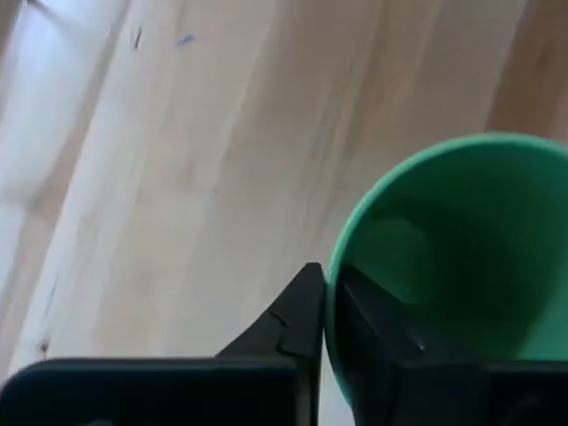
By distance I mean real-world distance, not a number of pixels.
The point at column 8, row 109 to the point at column 272, row 166, how far?
about 17.4 cm
Tell me how far into the scene the point at column 292, row 246 sits, measured from the camera.
about 22.0 cm
Depth-wise, the point at column 431, row 65 or the point at column 105, row 369: which comes first?
the point at column 105, row 369
